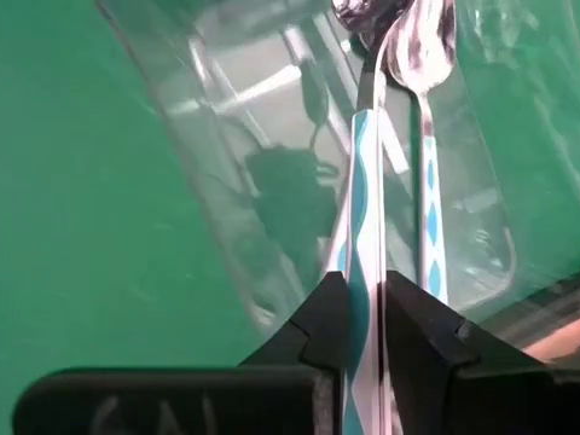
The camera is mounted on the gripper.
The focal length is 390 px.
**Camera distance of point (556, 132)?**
The depth is 22.9 cm.

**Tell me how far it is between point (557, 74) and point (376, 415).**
Around 24.1 cm, point to point.

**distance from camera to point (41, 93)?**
22.8 cm or so.

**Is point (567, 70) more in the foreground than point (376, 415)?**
no

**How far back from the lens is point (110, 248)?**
About 24.0 cm from the camera.

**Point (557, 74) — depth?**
22.4 cm.

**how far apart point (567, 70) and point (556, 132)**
About 3.7 cm apart.

